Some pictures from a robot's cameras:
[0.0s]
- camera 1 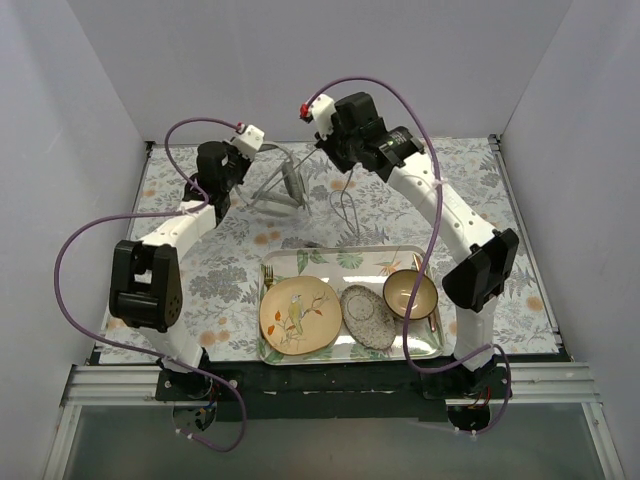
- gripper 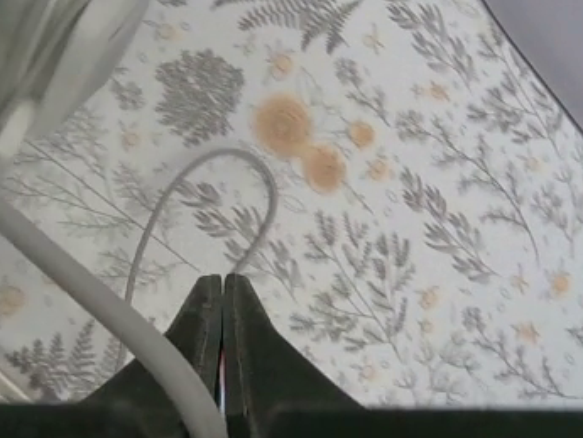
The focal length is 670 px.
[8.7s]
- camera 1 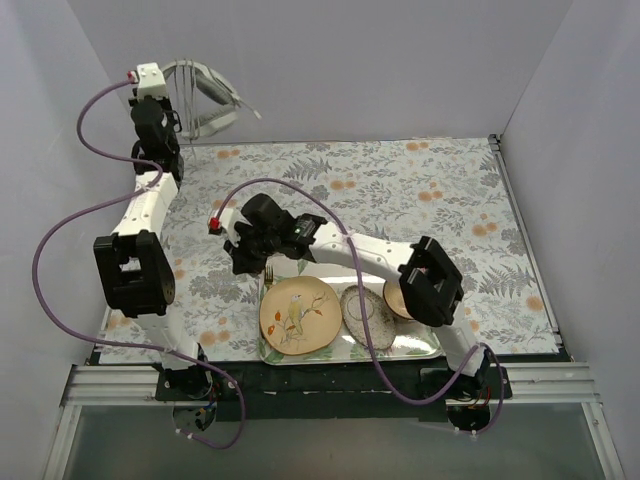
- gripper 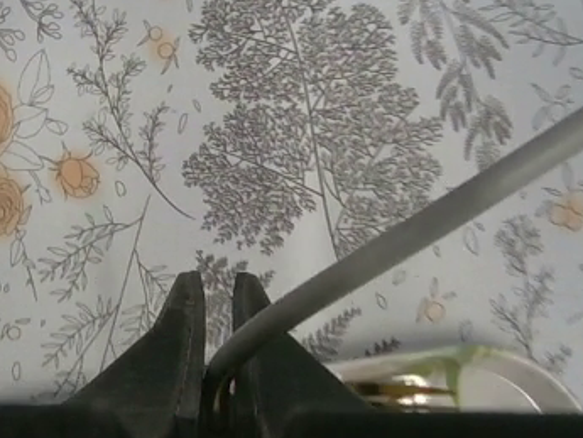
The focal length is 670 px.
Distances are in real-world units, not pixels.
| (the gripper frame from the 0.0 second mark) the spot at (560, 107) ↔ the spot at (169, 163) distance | 12.2in. |
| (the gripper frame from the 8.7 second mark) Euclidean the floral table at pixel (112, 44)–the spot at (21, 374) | 5.9in. |
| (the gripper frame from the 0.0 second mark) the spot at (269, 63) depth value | 17.3in. |
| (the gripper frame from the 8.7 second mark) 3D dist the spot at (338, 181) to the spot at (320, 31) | 2.5in. |
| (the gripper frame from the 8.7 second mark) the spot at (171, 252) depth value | 11.0in. |
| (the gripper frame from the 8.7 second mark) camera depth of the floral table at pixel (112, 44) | 11.2in. |
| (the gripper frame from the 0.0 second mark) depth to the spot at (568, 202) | 20.9in. |
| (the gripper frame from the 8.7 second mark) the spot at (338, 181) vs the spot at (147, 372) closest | The spot at (147, 372). |
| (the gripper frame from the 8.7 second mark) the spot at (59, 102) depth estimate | 11.2in. |
